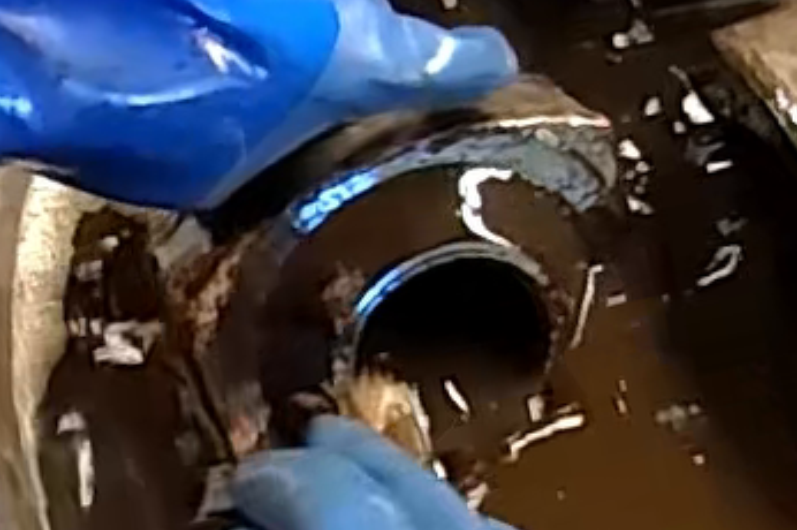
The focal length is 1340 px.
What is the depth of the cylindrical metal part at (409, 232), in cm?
46.4
